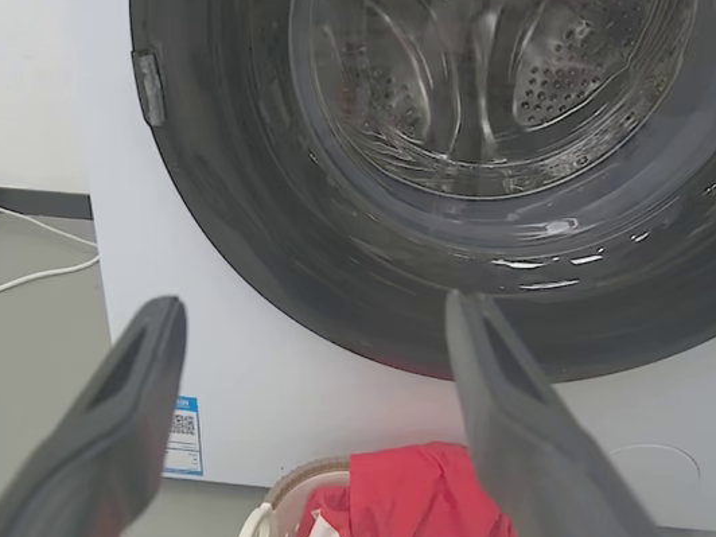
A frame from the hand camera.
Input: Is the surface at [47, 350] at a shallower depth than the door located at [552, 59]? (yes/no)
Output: No
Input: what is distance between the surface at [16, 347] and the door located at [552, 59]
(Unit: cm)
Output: They're about 77.1 centimetres apart.
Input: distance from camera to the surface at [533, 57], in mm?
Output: That's 482 millimetres.
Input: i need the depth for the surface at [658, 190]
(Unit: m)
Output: Roughly 0.486 metres from the viewpoint.
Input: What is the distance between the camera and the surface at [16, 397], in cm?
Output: Depth: 80.4 centimetres.
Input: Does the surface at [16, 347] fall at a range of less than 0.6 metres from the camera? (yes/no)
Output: No
